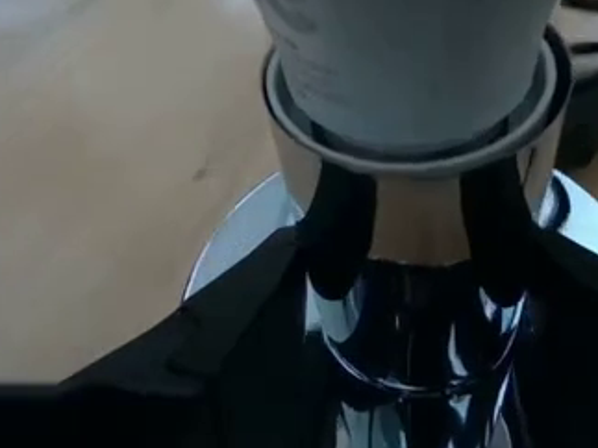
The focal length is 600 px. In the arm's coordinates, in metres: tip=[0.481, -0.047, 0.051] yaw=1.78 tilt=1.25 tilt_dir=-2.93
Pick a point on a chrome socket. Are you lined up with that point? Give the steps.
Chrome socket: pixel (408, 298)
Going straight down, the gripper lands at: (404, 384)
Error right in the image ≈ -0.002 m
Error up in the image ≈ -0.016 m, ignoring height (the point only appears above the landing spot because of the viewpoint)
Image right, in the arm's axes = (cos(yaw), sin(yaw)) = (cos(1.78), sin(1.78)) = (-0.208, 0.978)
Image up, in the arm's axes = (-sin(yaw), cos(yaw)) = (-0.978, -0.208)
Move = error right × image right + error up × image up = -0.002 × (-0.208, 0.978) + (-0.016) × (-0.978, -0.208) = (0.016, 0.001) m
Goal = tip + move = (0.481, -0.047) + (0.016, 0.001) = (0.497, -0.046) m
Distance to move = √(0.016² + 0.001²) = 0.016 m
Lined up (within 0.02 m)? 0.016 < 0.02, so yes
